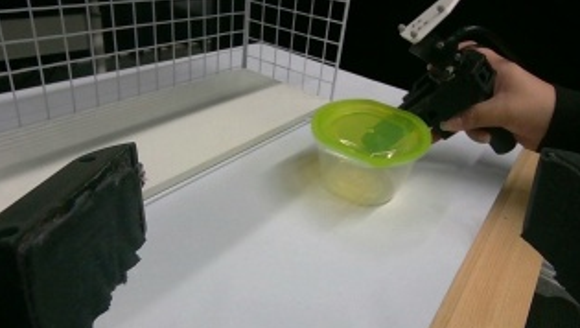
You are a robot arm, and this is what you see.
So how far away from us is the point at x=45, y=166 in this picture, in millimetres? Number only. 327
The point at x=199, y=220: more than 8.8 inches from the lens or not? yes
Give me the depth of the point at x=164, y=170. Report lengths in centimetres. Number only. 34.6
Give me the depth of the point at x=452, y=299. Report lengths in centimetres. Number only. 29.9
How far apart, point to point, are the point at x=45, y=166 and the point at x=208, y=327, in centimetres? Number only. 19.9
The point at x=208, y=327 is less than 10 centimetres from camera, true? no
